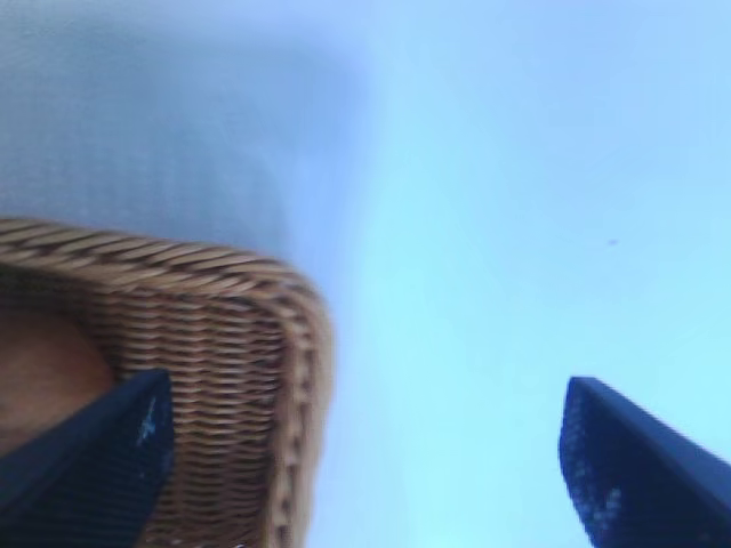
Prompt: Distance, point (x=235, y=267) to the spot located at (x=40, y=365)?
Response: about 12.3 centimeters

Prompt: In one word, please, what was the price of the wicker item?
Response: Unknown; I can't tell its price from the photo.

Prompt: Tell me the distance between the camera and point (x=184, y=30).
Response: about 28.3 centimeters

Prompt: Which one is closer up, the spot located at (x=40, y=365) or point (x=286, y=288)?
Response: point (x=286, y=288)

Prompt: Quick one: depth of point (x=406, y=425)?
Response: about 29.9 centimeters

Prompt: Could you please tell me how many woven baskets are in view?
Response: There is one woven basket in view.

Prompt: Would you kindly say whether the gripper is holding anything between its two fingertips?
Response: No, it isn't.

